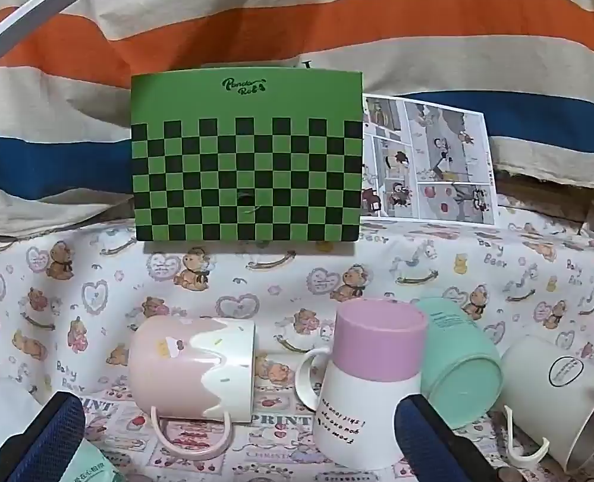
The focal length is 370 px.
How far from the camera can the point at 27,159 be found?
0.28 metres

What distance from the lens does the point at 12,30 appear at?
0.13 metres

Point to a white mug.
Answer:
(565, 403)

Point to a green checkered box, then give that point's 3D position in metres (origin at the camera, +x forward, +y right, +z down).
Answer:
(247, 160), at (0.263, -0.035, -0.060)

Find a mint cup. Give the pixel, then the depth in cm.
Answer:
(459, 368), 24.3 cm

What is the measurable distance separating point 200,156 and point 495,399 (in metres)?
0.30

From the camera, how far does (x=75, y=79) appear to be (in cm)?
28.0

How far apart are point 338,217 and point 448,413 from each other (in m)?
0.18

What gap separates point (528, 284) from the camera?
1.080 ft

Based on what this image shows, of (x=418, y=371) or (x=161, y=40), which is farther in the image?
(x=161, y=40)

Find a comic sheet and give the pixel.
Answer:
[429,160]

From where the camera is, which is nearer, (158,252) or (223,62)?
(158,252)

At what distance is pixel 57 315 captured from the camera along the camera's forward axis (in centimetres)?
28.9

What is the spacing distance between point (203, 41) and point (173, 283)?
9.36 inches

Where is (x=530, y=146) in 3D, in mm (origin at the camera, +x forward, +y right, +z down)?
(401, 310, -132)

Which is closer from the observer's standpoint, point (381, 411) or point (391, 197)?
point (381, 411)

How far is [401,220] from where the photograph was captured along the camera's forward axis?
15.61 inches

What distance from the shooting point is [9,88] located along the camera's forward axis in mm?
248

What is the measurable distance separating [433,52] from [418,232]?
0.849 ft

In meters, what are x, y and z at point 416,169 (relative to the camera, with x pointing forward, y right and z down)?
(0.413, 0.142, -0.086)

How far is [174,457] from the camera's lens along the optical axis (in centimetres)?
21.6
